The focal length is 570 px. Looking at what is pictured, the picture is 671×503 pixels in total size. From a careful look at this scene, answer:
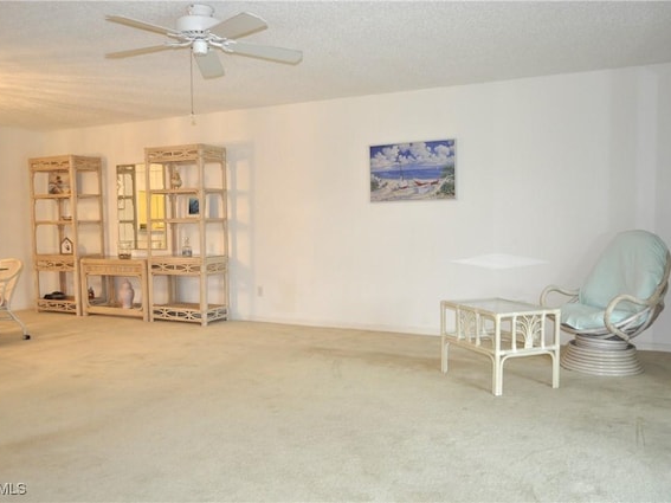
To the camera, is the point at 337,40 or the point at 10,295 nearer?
the point at 337,40

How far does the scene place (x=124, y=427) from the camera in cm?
314

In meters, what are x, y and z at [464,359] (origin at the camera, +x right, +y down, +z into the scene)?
(1.05, 0.88, 4.65)

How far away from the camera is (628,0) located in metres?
3.35

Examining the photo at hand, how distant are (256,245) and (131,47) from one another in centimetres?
287

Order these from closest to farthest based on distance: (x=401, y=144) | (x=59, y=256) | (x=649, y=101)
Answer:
(x=649, y=101), (x=401, y=144), (x=59, y=256)

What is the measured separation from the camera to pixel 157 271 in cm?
646

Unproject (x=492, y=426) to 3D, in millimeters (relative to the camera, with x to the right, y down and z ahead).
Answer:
(864, 963, 3139)

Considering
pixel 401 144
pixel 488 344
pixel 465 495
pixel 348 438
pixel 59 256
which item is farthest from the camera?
pixel 59 256

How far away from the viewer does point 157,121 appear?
6.96 metres

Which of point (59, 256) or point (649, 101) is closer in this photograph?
point (649, 101)

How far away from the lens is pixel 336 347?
5138 millimetres

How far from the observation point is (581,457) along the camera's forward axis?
8.95ft

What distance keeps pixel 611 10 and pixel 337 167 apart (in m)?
3.09

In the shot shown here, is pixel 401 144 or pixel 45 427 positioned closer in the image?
pixel 45 427

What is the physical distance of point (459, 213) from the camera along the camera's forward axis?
5.51 meters

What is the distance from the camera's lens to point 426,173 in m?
5.62

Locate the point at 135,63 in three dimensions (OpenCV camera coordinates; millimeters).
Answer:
(-1592, -1497, 4481)

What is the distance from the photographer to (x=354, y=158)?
5.96 meters

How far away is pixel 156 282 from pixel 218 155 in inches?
70.4

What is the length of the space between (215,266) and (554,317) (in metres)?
3.81

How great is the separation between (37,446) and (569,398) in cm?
311

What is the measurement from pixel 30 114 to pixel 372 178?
13.2 ft
